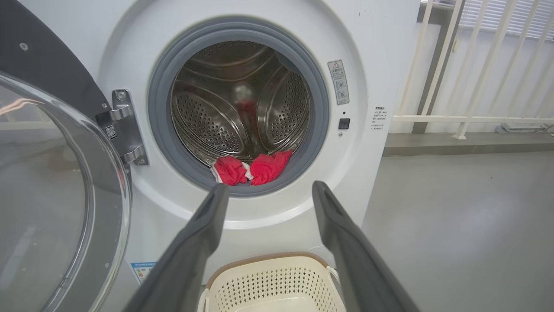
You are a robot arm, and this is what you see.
range offset the cream basket near column 272, row 281 behind the white washing machine near column 376, row 52 = 20.5 cm
depth reading for the spot at pixel column 464, row 214 = 93.6 cm
the spot at pixel column 246, row 35 vs the spot at pixel column 408, row 188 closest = the spot at pixel column 246, row 35
the spot at pixel column 406, row 153 depth (from camera) = 148.1 cm
